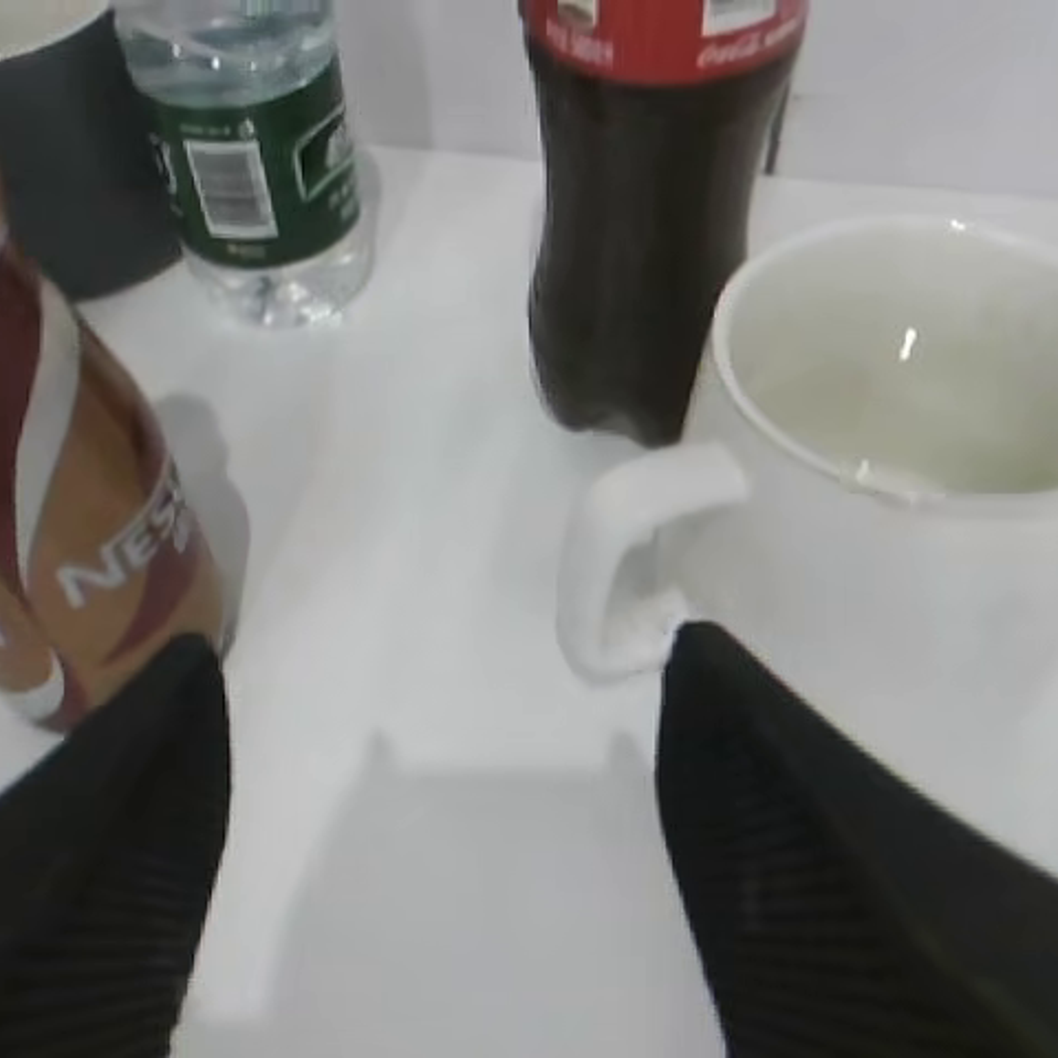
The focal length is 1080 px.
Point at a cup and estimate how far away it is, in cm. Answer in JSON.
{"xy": [865, 386], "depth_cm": 23.8}
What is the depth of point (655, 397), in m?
0.28
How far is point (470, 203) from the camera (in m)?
0.38
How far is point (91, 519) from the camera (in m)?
0.20
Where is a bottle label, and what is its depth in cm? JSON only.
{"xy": [263, 186], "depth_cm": 30.5}
